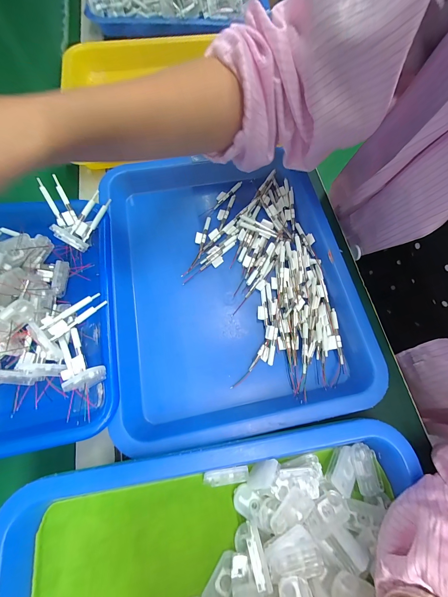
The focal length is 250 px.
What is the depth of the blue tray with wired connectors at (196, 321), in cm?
29.5
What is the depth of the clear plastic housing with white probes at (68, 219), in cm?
26.7
